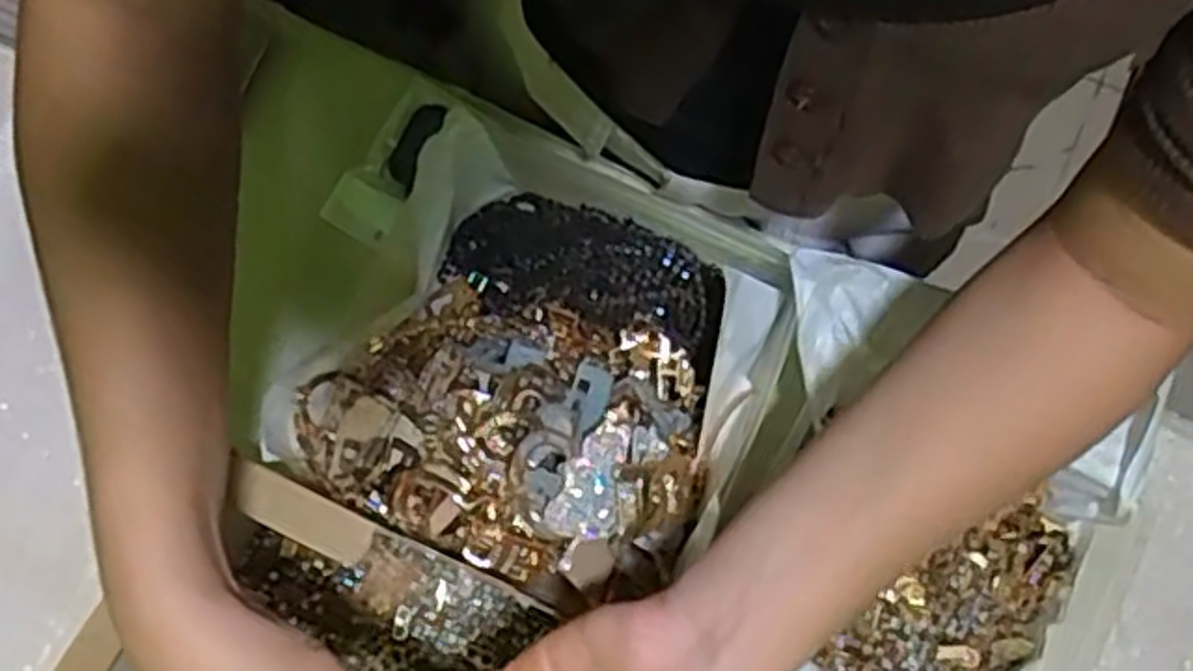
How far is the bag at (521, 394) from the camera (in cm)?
52.7
